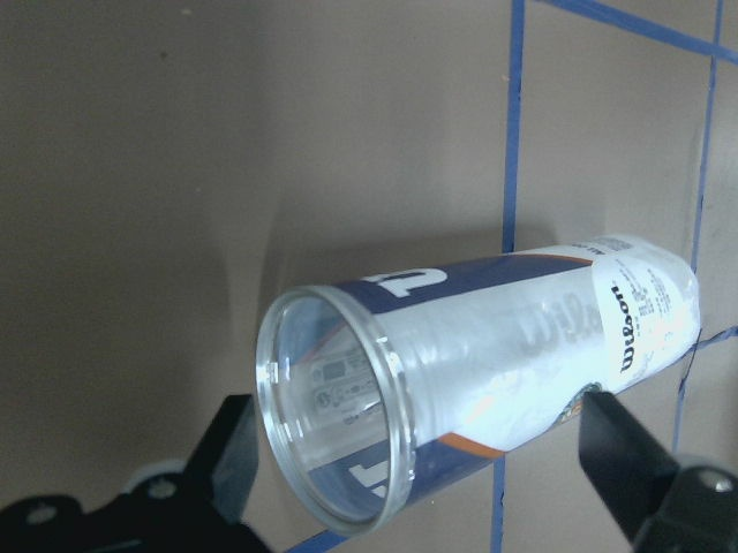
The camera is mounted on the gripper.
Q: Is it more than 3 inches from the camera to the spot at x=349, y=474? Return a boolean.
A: True
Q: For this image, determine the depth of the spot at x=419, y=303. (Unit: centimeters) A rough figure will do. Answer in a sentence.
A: The distance between the lens and the spot at x=419, y=303 is 16 centimeters.
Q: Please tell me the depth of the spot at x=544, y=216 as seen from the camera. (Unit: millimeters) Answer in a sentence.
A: The spot at x=544, y=216 appears at a camera distance of 293 millimeters.
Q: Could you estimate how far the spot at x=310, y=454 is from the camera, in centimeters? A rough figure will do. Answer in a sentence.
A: From the viewpoint of this photo, the spot at x=310, y=454 is 18 centimeters away.
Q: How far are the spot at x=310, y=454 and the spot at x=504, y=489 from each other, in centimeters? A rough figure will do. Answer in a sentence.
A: The distance of the spot at x=310, y=454 from the spot at x=504, y=489 is about 17 centimeters.
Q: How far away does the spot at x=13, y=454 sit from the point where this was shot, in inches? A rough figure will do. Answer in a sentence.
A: The camera sees the spot at x=13, y=454 at a depth of 6 inches.
